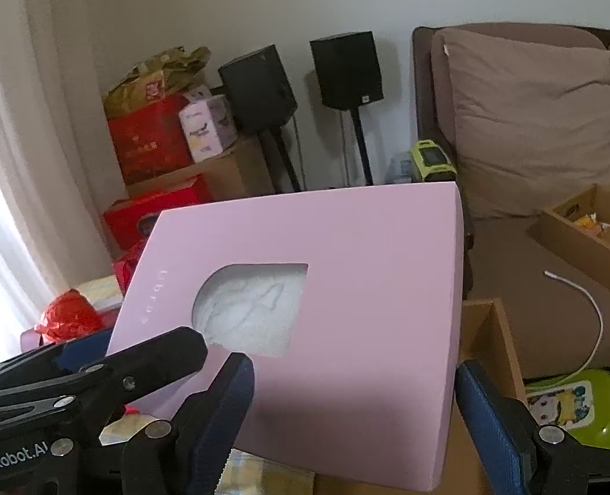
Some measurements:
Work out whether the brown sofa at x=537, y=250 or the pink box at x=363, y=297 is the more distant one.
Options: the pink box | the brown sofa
the brown sofa
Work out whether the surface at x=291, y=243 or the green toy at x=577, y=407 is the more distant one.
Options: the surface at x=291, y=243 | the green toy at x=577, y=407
the green toy at x=577, y=407
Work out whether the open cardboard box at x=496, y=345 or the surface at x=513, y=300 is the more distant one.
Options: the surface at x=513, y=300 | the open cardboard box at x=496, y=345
the surface at x=513, y=300
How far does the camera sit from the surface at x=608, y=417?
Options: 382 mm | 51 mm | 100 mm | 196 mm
382 mm
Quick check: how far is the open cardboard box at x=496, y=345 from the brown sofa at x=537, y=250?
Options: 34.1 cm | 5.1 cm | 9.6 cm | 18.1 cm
34.1 cm
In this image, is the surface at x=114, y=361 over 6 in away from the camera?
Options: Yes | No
No
